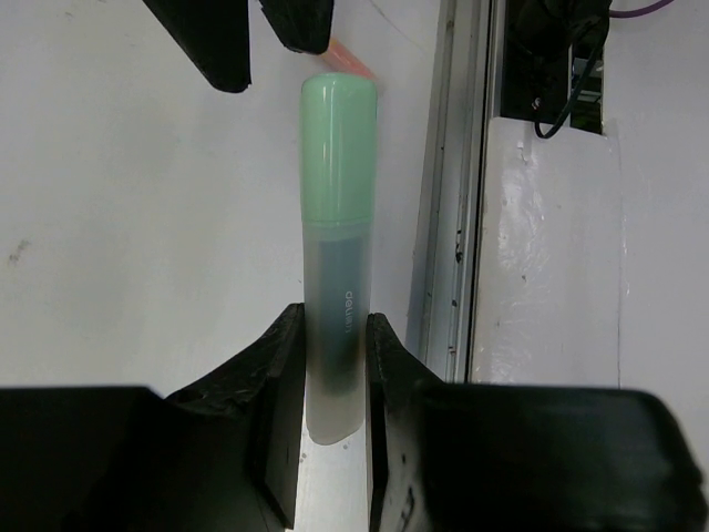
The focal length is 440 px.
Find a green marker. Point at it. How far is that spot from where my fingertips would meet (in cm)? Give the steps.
Where the fingertips would meet: pixel (336, 318), depth ≈ 14.9 cm
Green marker: pixel (338, 102), depth ≈ 11.5 cm
Ahead = object depth − fingertip depth = 11.5 − 14.9 = -3.4 cm
Right of the fingertips ≈ 0.2 cm
Down from the fingertips ≈ -6.1 cm
Total distance = √(ahead² + right² + down²) = √((-3.4)² + 0.2² + (-6.1)²) = 7.0 cm
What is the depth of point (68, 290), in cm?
41.5
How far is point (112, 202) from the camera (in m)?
0.43
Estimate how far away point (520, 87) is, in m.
0.47
